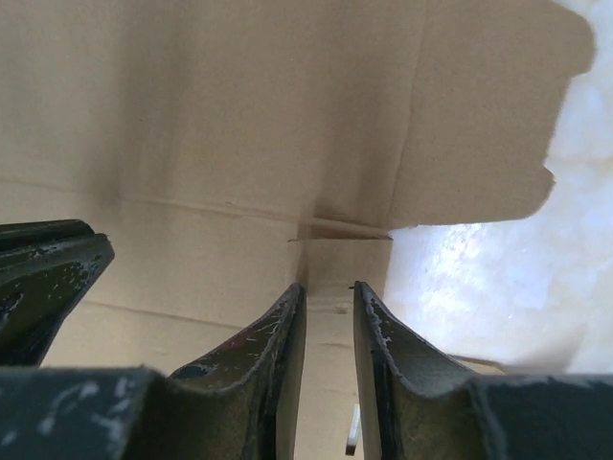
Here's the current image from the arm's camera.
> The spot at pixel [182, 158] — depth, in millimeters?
152 millimeters
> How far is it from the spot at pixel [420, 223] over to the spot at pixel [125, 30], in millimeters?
118 millimeters
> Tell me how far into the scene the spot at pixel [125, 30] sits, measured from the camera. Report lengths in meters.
0.139 meters
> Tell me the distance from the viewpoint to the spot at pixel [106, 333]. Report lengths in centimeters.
18.7 centimeters
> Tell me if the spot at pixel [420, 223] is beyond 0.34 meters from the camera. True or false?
false
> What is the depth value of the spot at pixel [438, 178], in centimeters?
13.9 centimeters
